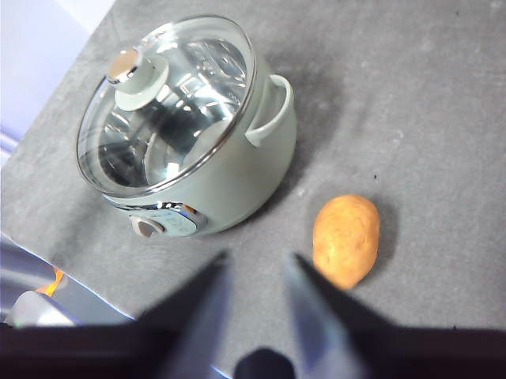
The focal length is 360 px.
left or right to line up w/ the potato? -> right
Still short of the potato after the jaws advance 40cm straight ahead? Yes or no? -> no
